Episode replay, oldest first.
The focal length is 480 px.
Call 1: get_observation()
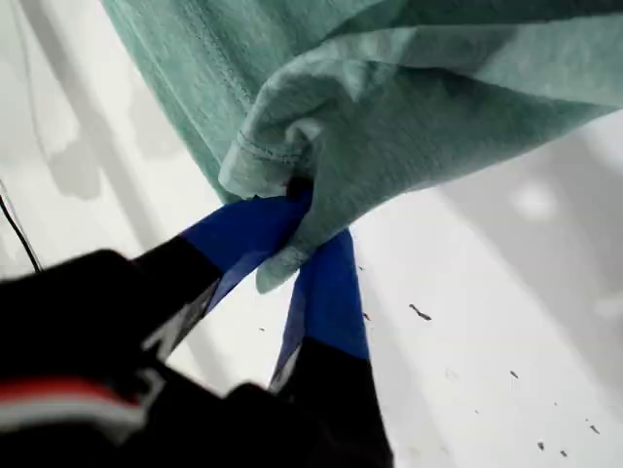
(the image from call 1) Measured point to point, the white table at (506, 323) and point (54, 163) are 36.1 cm apart.
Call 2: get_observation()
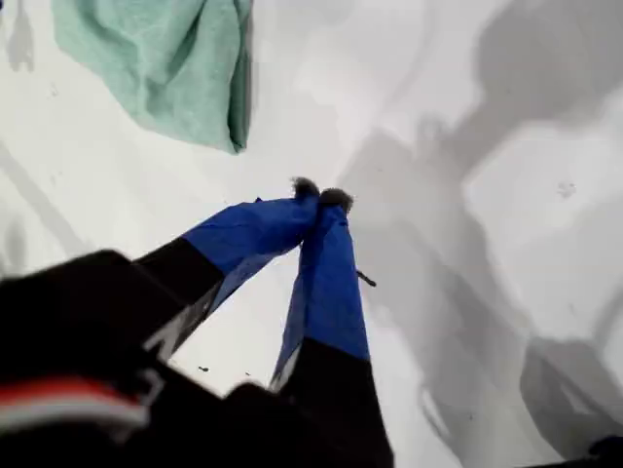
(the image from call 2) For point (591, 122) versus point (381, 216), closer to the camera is point (591, 122).
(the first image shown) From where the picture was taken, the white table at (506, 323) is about 19.9 cm away.
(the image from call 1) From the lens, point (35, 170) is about 42.1 cm away.
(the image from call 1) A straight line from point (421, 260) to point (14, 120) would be 36.5 cm long.
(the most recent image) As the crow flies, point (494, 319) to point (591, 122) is 8.9 cm.
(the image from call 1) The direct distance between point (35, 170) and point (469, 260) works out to 38.5 cm.
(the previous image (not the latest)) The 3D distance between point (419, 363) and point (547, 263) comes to 9.1 cm.
